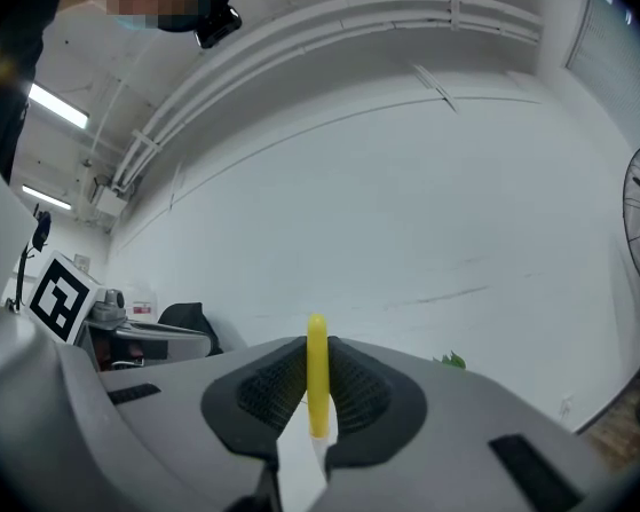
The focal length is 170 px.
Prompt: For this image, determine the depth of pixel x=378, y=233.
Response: Pixel x=378, y=233 sits about 71.9 centimeters away.

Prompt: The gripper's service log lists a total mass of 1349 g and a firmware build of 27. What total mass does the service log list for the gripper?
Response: 1349 g

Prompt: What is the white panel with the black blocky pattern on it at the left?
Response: A fiducial marker

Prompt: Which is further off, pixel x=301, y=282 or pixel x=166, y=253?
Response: Pixel x=166, y=253.

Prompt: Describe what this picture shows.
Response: A wide-angle view from a gripper shows its dark fingers holding a thin yellow object in front of a large white wall, with ceiling lights and some equipment off to the left.

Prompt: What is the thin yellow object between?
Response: The two black gripper fingers

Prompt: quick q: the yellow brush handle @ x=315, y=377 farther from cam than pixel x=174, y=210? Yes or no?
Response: No.

